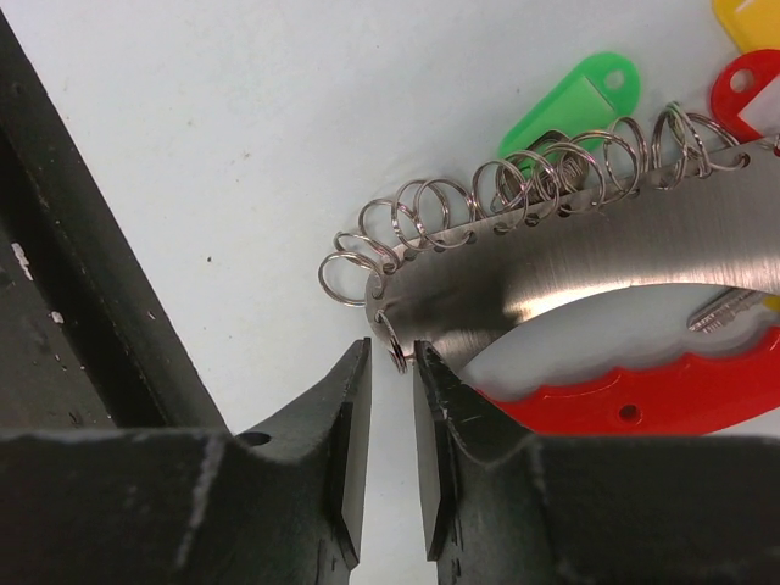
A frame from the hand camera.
How far does the silver key sit to either side of the jaws? A rough figure will do.
Answer: Right by 110mm
Could you tell me how far to the left or right the green tag is from the fingers? A rough figure will do.
Answer: Right by 64mm
Give me the depth of the silver key. A rough figure will do.
Answer: 154mm
how far do the fingers have to go forward to get to the green tag
A rough figure will do.
Answer: 59mm
